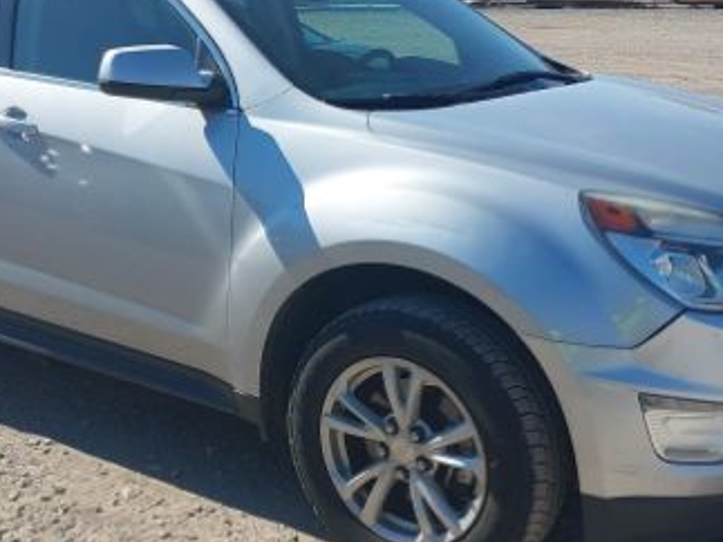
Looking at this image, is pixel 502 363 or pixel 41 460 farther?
pixel 41 460

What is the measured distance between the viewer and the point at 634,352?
10.5 feet

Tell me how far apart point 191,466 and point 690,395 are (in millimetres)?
1953

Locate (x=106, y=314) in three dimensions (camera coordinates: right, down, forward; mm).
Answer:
(-843, 144, 4221)

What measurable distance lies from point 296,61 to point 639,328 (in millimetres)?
1476

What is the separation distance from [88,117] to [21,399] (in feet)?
4.69

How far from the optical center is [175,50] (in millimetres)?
3880

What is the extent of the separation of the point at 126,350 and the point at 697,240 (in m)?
1.91

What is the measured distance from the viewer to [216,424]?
4.90 metres

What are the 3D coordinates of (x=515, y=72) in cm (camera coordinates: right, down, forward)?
(55, -71, 461)

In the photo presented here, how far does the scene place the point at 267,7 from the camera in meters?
4.28

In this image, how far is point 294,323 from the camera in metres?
3.81

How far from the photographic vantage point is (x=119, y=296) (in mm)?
4170

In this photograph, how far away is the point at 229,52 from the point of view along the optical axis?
4.01m

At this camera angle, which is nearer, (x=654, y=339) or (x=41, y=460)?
(x=654, y=339)

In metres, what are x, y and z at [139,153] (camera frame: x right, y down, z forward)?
(-0.70, -0.37, 4.05)

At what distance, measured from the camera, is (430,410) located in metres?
3.58

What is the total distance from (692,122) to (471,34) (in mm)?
1039

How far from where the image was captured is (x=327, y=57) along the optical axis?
4.22 metres

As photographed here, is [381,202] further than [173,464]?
No

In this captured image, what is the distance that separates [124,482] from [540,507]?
1600mm
